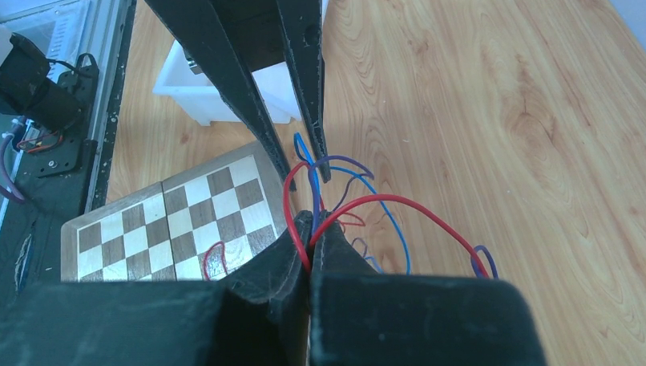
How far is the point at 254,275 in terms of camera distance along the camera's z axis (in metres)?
0.079

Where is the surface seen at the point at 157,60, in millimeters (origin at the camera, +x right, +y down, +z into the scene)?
(-272, -201, 563)

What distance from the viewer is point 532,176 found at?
0.367 m

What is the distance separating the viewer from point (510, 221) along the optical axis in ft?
1.160

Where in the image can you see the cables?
(391, 198)

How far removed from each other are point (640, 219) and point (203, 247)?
44.7cm

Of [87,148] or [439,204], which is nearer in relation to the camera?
[439,204]

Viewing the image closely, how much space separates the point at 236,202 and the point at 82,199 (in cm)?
24.4

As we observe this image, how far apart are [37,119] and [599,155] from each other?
720 mm

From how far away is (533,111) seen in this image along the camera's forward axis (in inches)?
15.58

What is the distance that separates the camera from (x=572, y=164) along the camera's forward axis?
1.190 feet

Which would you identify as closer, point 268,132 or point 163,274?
point 268,132

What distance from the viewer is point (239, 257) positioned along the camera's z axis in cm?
37.2

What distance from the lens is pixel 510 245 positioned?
0.345 m

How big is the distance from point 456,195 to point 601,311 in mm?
163

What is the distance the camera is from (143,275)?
0.387 metres

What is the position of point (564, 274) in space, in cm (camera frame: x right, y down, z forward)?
(23.1, 8.7, 32.5)

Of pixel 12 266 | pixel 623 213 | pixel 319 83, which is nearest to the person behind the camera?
pixel 319 83
